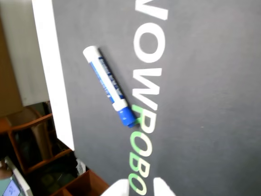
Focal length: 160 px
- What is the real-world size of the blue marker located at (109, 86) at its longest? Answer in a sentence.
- Taking its longest dimension, the blue marker located at (109, 86) measures about 12 centimeters.
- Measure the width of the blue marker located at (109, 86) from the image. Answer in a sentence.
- Measured across, the blue marker located at (109, 86) comes to 2 centimeters.
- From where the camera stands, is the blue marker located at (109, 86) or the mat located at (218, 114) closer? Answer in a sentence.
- Comparing the blue marker located at (109, 86) and the mat located at (218, 114), the smaller distance from the camera belongs to the mat.
